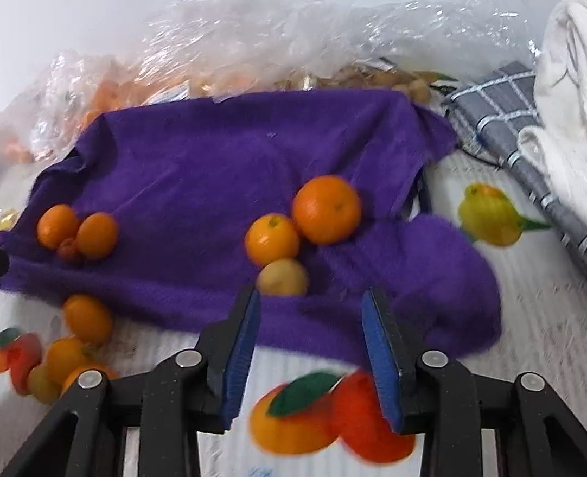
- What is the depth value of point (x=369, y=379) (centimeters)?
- 15.9 cm
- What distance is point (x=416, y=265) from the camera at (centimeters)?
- 16.6 cm
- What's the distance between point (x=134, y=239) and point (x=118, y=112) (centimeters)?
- 17.6 cm
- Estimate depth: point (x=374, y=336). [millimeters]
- 96 mm
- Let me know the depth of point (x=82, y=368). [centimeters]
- 15.5 cm
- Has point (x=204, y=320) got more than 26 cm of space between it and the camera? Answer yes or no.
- no
